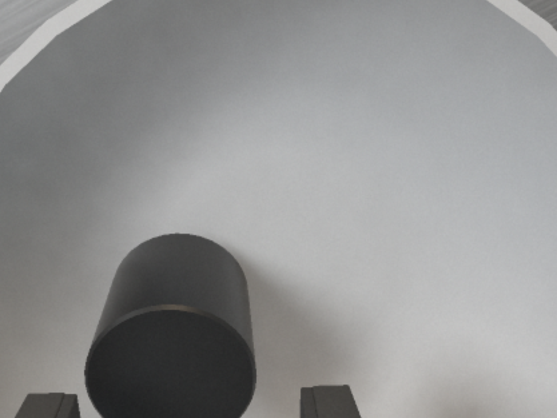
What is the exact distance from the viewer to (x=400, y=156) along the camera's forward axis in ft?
0.545

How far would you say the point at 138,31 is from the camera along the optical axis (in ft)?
0.421

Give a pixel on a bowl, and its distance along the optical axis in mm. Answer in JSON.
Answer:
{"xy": [343, 209], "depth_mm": 170}

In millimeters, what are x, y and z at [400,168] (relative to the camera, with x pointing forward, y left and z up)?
(168, -32, 11)

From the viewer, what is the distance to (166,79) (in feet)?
0.473

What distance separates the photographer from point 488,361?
177mm

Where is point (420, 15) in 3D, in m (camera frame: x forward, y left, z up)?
(0.132, -0.029, 0.040)

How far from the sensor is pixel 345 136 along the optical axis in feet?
0.535

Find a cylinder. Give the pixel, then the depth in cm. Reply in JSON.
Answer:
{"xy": [174, 343], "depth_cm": 13.1}

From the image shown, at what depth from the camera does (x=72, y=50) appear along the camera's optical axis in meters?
0.123

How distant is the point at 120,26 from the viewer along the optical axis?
124 mm

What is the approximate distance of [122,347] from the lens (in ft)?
0.428
